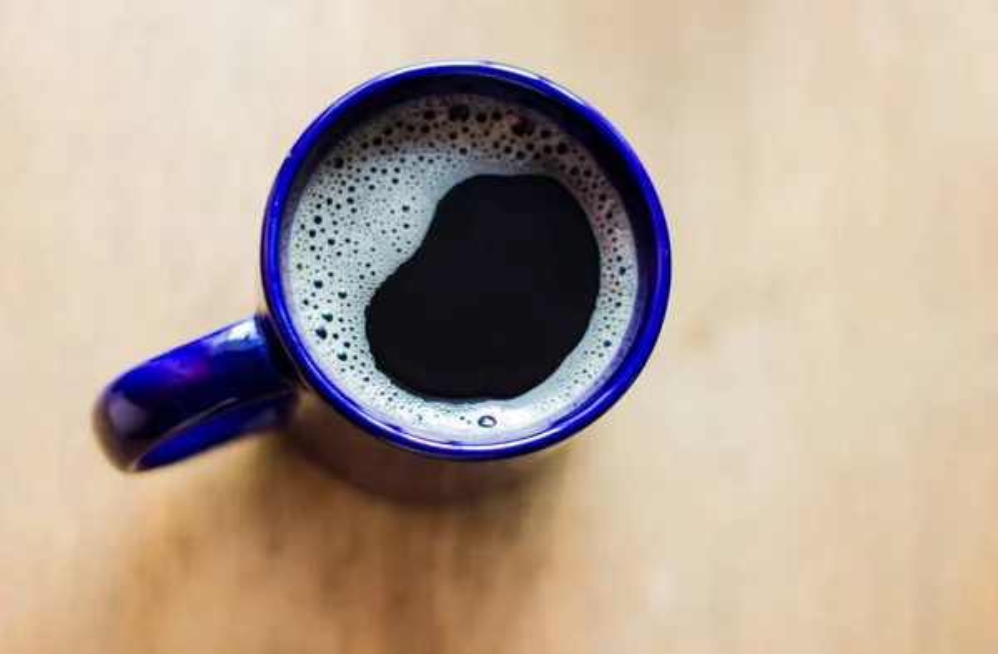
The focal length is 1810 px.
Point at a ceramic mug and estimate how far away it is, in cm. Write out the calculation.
Location: (278, 351)
Edge pixels: (98, 441), (637, 162)
Apparent span = √((637 − 98)² + (441 − 162)²) = 607 px
Actual span ≈ 12.3 cm
Depth = focal length × actual span ÷ apparent span = 1810 × 12.3 ÷ 607 = 36.7 cm
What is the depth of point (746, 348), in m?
0.434
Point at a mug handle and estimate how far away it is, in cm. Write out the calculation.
Location: (195, 396)
Edge pixels: (98, 440), (283, 358)
Apparent span = √((283 − 98)² + (440 − 358)²) = 202 px
Actual span ≈ 4.1 cm
Depth = focal length × actual span ÷ apparent span = 1810 × 4.1 ÷ 202 = 36.7 cm
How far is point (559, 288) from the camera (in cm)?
39.3
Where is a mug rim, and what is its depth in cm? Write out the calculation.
Location: (398, 431)
Edge pixels: (265, 215), (661, 322)
Apparent span = √((661 − 265)² + (322 − 215)²) = 410 px
Actual span ≈ 8.2 cm
Depth = focal length × actual span ÷ apparent span = 1810 × 8.2 ÷ 410 = 36.2 cm
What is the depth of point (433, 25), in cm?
43.8
